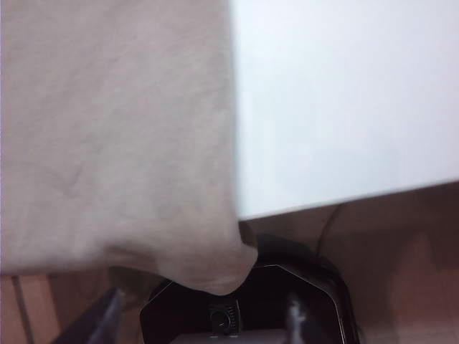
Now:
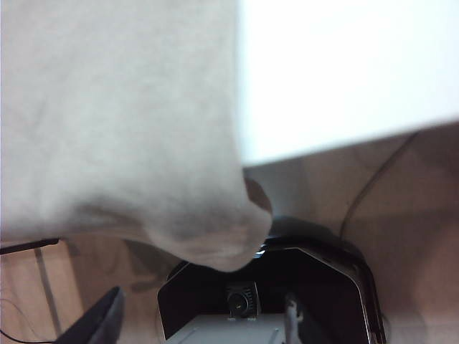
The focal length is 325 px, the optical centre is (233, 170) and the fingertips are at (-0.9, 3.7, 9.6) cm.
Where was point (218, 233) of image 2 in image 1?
[217, 267]
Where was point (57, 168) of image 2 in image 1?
[91, 218]
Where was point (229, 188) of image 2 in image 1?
[228, 236]
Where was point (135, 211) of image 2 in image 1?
[154, 252]
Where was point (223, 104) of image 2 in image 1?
[226, 180]
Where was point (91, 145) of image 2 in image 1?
[122, 203]
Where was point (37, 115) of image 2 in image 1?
[74, 176]
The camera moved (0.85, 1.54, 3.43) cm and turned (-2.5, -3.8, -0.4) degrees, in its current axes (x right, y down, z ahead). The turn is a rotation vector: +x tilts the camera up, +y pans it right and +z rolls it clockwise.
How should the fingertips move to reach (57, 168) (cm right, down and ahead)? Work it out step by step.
Same point in image 1: (91, 218)
Lens distortion: small
Corrected for the turn = (91, 218) rotated by (2.5, 3.8, 0.4) degrees = (116, 202)
Shift in x = 116 - 57 = 59 px
Pixels from centre = 116 - 233 = -117 px
Depth = (focal length * move right - pixels from centre * move ahead) / shift = (325 * 0.85 - (-117) * 3.43) / 59 = (276.25 - (-401.31)) / 59 = 677.56 / 59 = 11.5 cm
Right of the camera = (x - centre x) * depth / focal length = (57 - 233) * 11.5 / 325 = -6.2 cm
Down from the camera = (y - centre y) * depth / focal length = (168 - 170) * 11.5 / 325 = -0.1 cm
Offset = (right, down, depth) - fingertips = (-6.2, -0.1, 11.5) - (-0.9, 3.7, 9.6) = (-5.3, -3.8, 1.9) cm
Between the fingers? no
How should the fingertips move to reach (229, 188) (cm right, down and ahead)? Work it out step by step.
Same point in image 1: (228, 236)
Lens distortion: small
Corrected for the turn = (228, 236) rotated by (2.5, 3.8, 0.4) degrees = (249, 221)
Shift in y = 221 - 188 = 33 px
Pixels from centre = 221 - 170 = 51 px
Depth = (focal length * move down - pixels from centre * move ahead) / shift = (325 * 1.54 - 51 * 3.43) / 33 = (500.5 - 174.93) / 33 = 325.57 / 33 = 9.9 cm
Right of the camera = (x - centre x) * depth / focal length = (229 - 233) * 9.9 / 325 = -0.1 cm
Down from the camera = (y - centre y) * depth / focal length = (188 - 170) * 9.9 / 325 = 0.5 cm
Offset = (right, down, depth) - fingertips = (-0.1, 0.5, 9.9) - (-0.9, 3.7, 9.6) = (0.8, -3.2, 0.3) cm
Between the fingers? no
